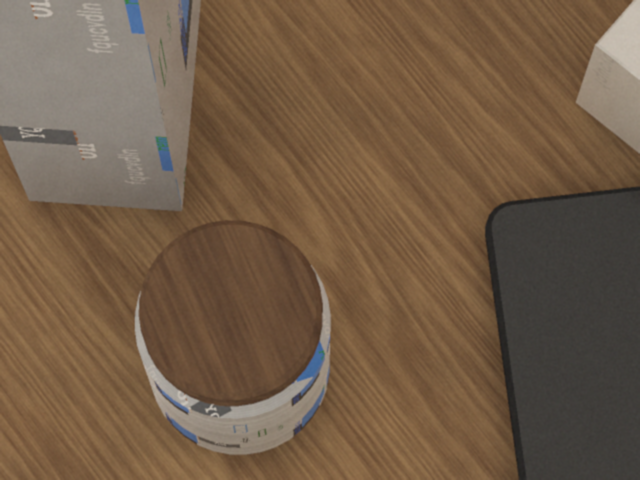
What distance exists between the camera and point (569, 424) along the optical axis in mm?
825

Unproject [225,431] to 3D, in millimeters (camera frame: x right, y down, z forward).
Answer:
(-30, 62, 782)

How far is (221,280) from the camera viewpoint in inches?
29.47

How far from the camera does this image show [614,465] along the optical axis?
822 millimetres

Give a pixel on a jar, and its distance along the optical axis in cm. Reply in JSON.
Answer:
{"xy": [234, 336], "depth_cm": 74.4}

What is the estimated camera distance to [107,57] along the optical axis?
69.2cm

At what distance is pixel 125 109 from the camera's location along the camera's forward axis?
74.0cm

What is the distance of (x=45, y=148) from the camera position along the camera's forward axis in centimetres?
78.7

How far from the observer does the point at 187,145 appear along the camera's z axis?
85.5 centimetres

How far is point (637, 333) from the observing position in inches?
32.80

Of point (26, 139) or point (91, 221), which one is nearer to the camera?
point (26, 139)

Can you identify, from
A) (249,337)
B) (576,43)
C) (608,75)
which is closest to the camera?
(249,337)

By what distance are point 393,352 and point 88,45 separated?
8.02 inches

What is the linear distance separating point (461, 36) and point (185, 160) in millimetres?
109

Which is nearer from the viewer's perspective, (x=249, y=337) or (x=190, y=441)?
(x=249, y=337)

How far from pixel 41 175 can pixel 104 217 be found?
1.57 inches

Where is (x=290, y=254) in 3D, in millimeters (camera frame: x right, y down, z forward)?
(-9, 4, 751)

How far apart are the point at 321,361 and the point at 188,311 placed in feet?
0.154
